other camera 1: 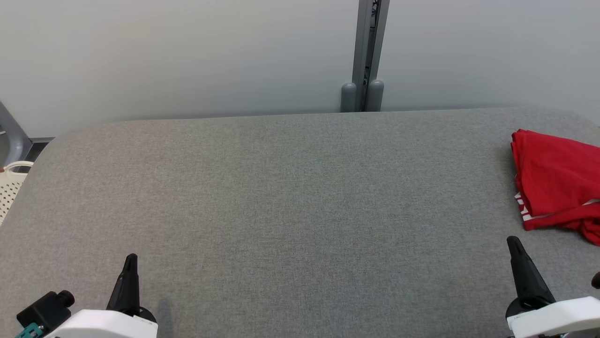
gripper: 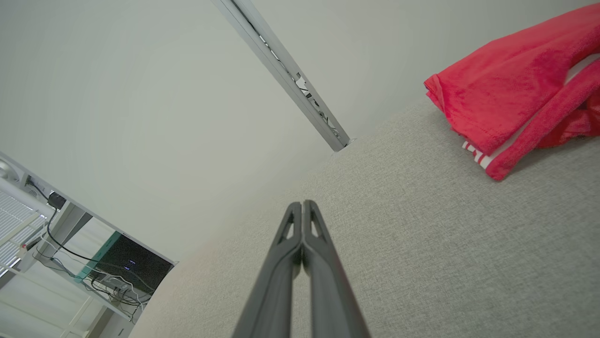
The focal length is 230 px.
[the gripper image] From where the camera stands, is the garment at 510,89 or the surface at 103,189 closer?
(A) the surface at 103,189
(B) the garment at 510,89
(B)
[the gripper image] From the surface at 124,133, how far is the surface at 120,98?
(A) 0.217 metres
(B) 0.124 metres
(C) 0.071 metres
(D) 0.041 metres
(B)
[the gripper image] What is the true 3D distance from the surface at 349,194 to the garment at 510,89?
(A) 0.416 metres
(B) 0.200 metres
(B)
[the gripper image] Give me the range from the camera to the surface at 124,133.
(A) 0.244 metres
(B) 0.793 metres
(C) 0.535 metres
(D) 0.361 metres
(B)
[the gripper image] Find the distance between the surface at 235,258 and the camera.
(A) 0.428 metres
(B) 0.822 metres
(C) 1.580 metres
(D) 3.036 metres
(A)
